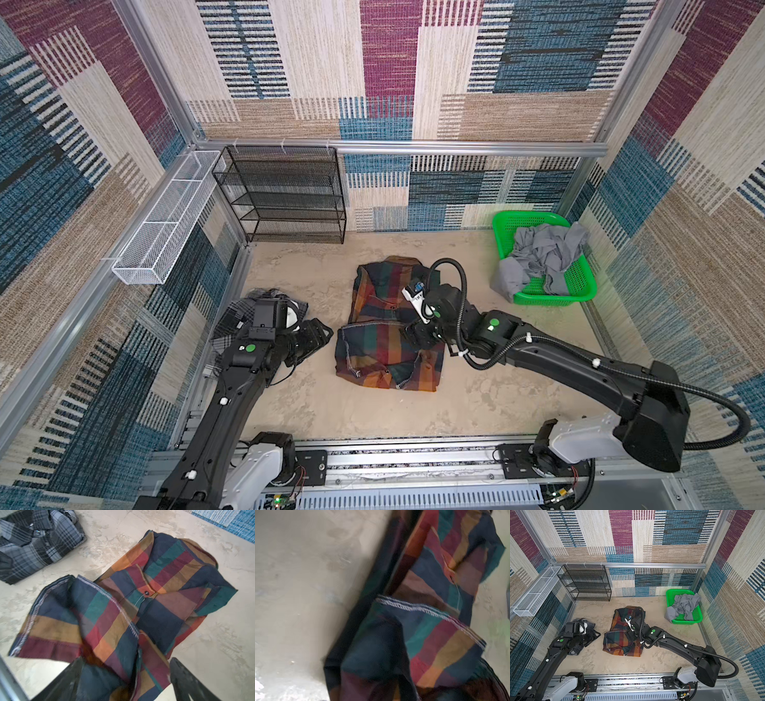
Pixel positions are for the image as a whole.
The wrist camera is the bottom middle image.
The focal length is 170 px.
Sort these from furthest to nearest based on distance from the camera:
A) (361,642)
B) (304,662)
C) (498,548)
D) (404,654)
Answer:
(498,548)
(304,662)
(361,642)
(404,654)

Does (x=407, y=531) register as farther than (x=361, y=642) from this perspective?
Yes

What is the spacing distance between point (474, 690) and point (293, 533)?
13.60 inches

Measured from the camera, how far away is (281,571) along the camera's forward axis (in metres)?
0.189

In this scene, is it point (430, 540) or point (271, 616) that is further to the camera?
point (430, 540)

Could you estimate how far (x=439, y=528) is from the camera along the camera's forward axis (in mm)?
312

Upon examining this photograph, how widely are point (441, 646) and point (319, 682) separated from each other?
0.585ft

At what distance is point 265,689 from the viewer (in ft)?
0.604

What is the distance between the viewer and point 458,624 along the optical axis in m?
0.243

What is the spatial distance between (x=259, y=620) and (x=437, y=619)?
0.206 m

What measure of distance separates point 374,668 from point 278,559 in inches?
5.92

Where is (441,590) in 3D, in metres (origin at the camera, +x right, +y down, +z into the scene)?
(0.087, -0.020, 0.261)

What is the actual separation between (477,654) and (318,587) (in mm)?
247

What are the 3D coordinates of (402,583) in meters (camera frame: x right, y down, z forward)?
(0.026, -0.027, 0.229)

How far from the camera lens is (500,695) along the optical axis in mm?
258

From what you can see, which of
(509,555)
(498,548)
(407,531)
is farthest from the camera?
(509,555)

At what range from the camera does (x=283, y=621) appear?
191mm

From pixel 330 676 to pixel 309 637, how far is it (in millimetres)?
50

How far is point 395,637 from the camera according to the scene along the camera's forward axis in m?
0.184

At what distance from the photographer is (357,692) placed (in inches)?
7.09

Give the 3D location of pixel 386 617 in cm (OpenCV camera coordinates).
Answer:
(0.3, 1.2, 18.4)

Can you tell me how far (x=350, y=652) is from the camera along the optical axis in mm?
178

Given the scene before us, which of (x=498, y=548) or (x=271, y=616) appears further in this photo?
(x=498, y=548)
